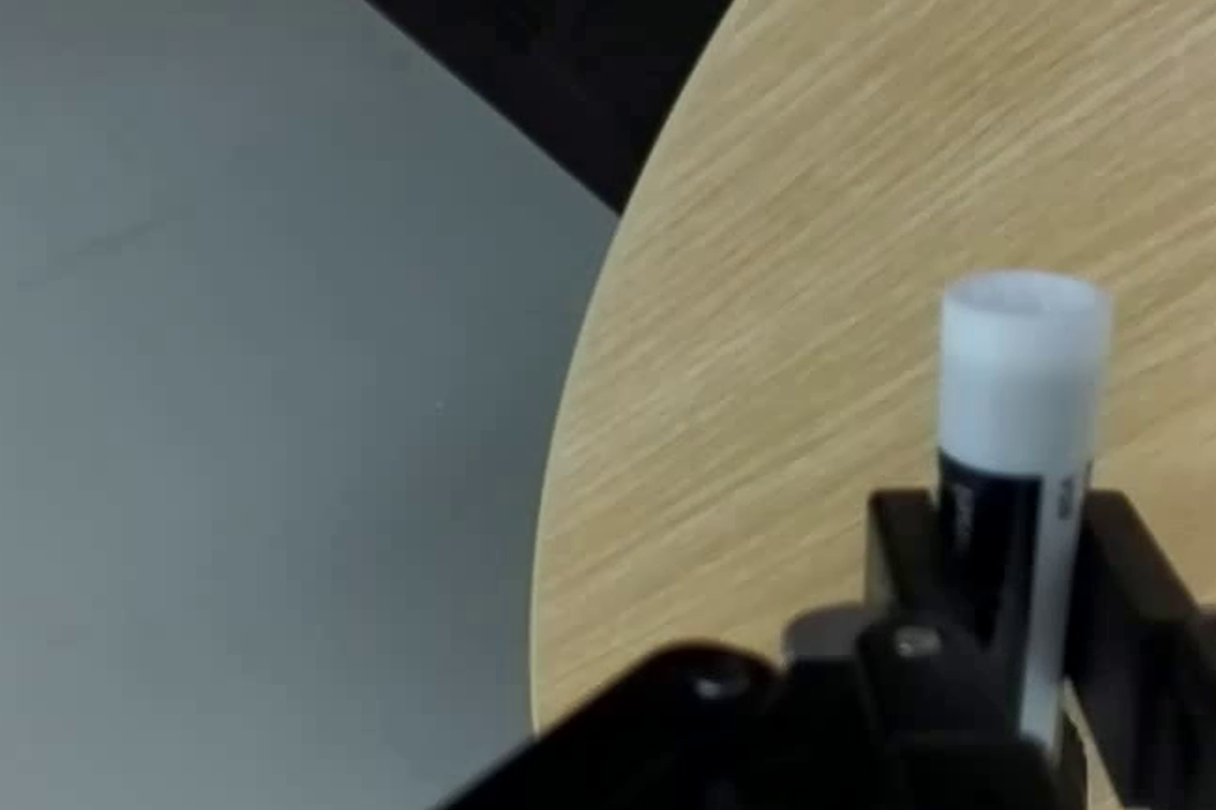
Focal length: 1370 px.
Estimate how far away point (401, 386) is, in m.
0.72
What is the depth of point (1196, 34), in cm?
27.0
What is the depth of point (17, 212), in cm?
62.6
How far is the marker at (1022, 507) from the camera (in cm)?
15.2
